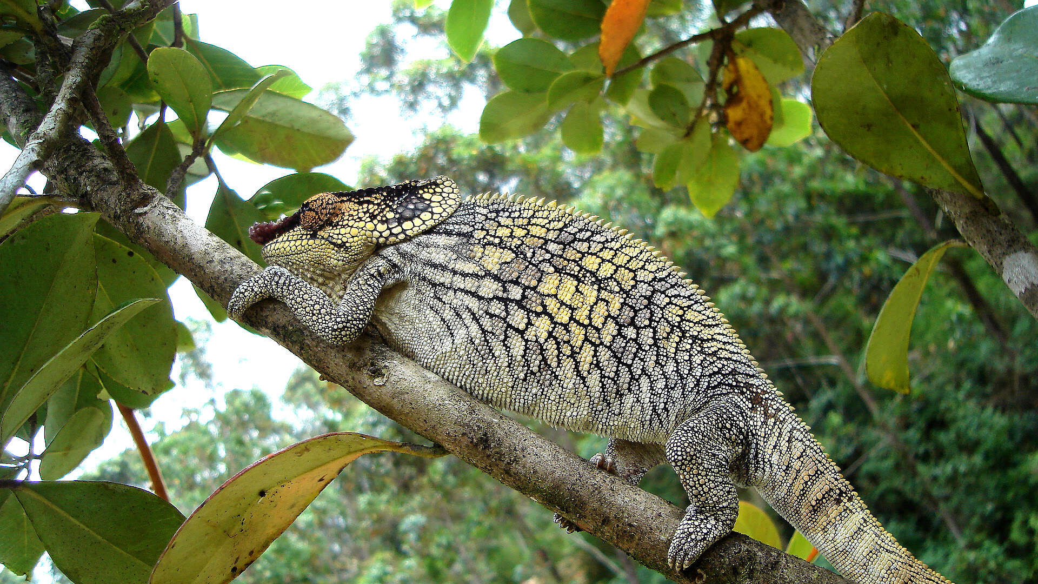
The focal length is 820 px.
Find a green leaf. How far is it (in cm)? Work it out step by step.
Pixel: (893, 106)
Edges: (839, 39), (976, 196)
Size in the image = sqrt((976 - 839)**2 + (196 - 39)**2) = 208 px
Real size ~ 5.4 cm
Depth = focal length * real size / size in the image = 820 * 5.4 / 208 = 21.3 cm
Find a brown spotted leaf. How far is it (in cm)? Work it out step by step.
Pixel: (260, 507)
Edges: (148, 580), (373, 437)
Size in the image = sqrt((373 - 148)**2 + (580 - 437)**2) = 267 px
Real size ~ 6.9 cm
Depth = focal length * real size / size in the image = 820 * 6.9 / 267 = 21.2 cm
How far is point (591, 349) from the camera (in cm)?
27.6
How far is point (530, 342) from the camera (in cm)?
28.0
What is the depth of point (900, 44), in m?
0.21
